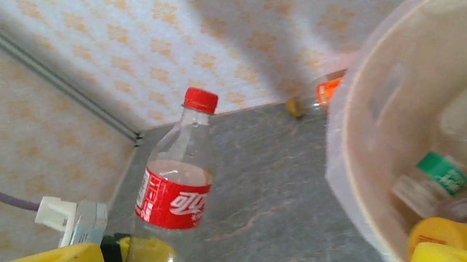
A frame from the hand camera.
(1) In a left-right mirrored copy of this photo, which side shows the bin seen at (429,49), right or left?
Solution: left
(2) Pushing the bin seen at (429,49) from its left side in the image, would it travel toward the edge or the middle of the photo?
Solution: the edge
